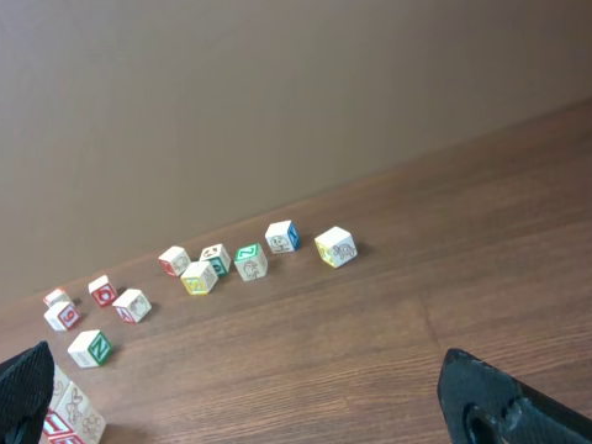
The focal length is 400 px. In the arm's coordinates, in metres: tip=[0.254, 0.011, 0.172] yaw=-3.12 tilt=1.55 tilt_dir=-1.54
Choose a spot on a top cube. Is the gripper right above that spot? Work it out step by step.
Top cube: pixel (281, 234)
Where the gripper would land: below the image
Offset right in the image ≈ -0.021 m
Offset up in the image ≈ 0.371 m
Image right, in the arm's axes = (cos(yaw), sin(yaw)) = (cos(-3.12), sin(-3.12)) = (-1.000, -0.022)
Image up, in the arm's axes = (-sin(yaw), cos(yaw)) = (0.022, -1.000)
Move = offset right × image right + offset up × image up = -0.021 × (-1.000, -0.022) + 0.371 × (0.022, -1.000) = (0.029, -0.371) m
New position = tip + move = (0.254, 0.011) + (0.029, -0.371) = (0.283, -0.360) m
Distance to move = √(0.029² + (-0.371)²) = 0.372 m
Lined up (within 0.02 m)? 0.372 ≥ 0.02, so no
